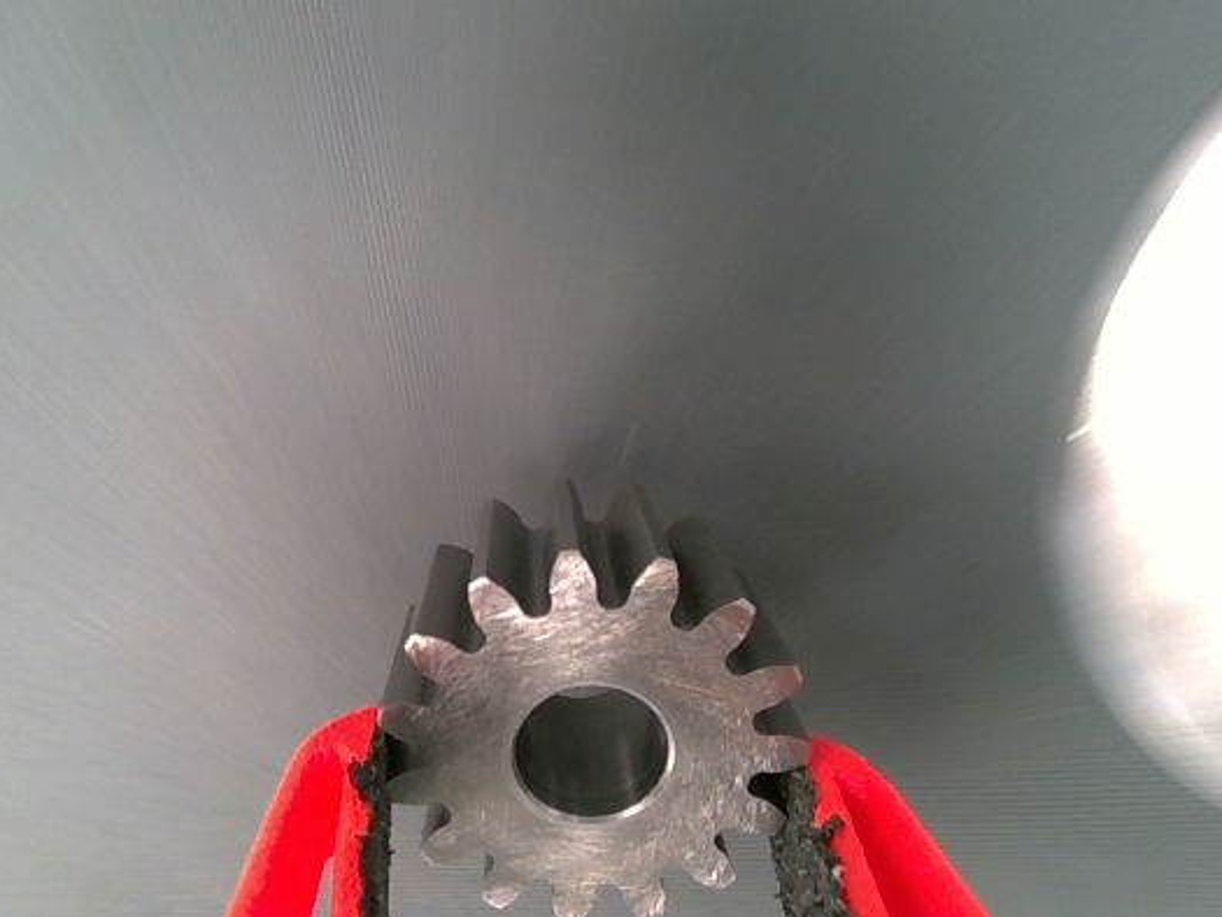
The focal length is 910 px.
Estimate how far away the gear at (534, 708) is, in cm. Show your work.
Real size: about 3.9 cm
Edge pixels: (384, 724), (799, 682)
Size in the image = sqrt((799 - 384)^2 + (724 - 682)^2) = 417 px
Depth = focal length * real size / size in the image = 910 * 3.9 / 417 = 8.5 cm
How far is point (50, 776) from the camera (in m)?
0.148
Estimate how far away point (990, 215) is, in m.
0.102
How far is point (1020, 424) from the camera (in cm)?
11.1
